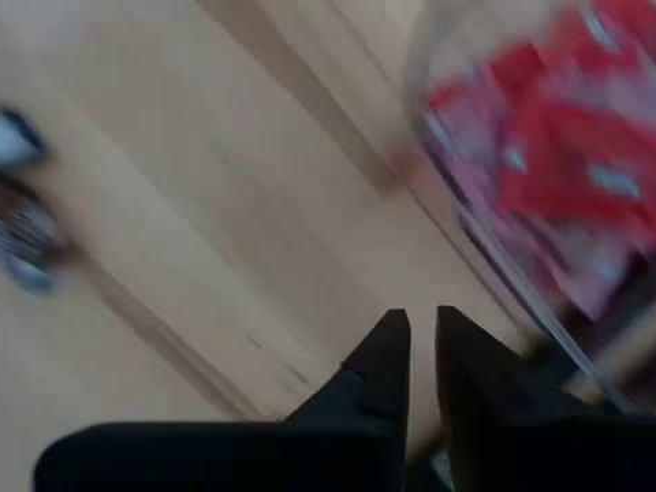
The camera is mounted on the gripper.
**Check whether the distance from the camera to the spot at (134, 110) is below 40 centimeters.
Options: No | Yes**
Yes

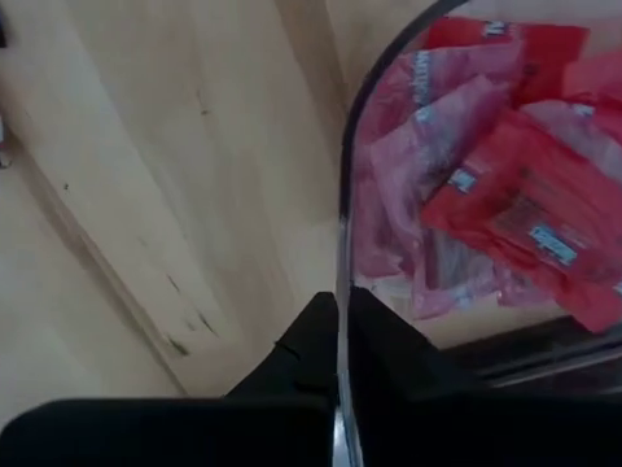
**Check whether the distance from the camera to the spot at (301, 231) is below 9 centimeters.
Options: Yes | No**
No

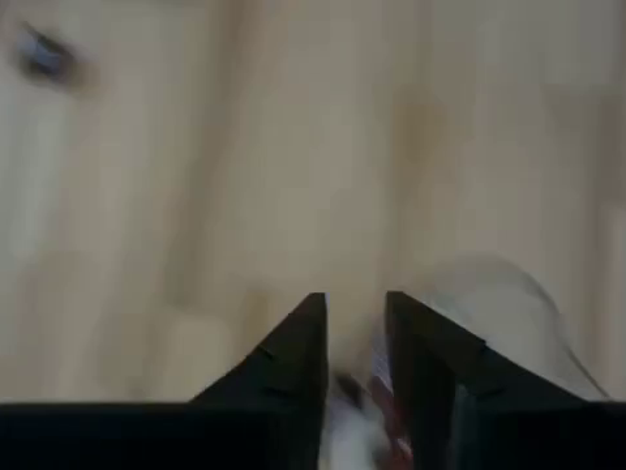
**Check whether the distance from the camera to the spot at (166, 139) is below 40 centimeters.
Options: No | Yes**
Yes

